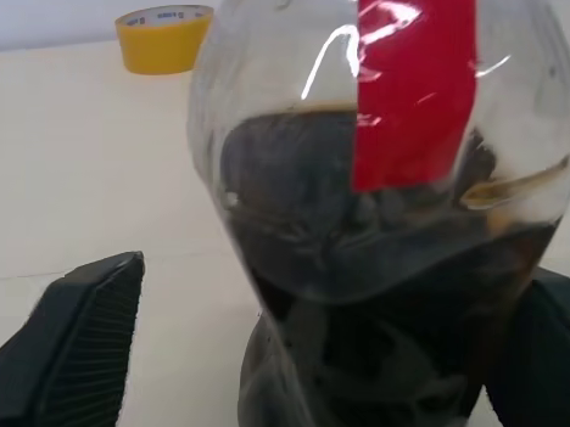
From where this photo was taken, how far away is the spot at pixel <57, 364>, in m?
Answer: 0.061 meters from the camera.
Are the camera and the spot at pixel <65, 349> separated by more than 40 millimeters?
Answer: yes
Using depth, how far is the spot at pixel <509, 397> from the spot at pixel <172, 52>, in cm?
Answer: They're about 40.9 centimeters apart.
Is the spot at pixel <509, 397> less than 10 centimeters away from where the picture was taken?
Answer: yes
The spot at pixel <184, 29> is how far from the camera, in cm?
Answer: Depth: 42.2 centimeters.
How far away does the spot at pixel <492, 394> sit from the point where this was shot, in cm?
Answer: The depth is 8.6 centimeters.
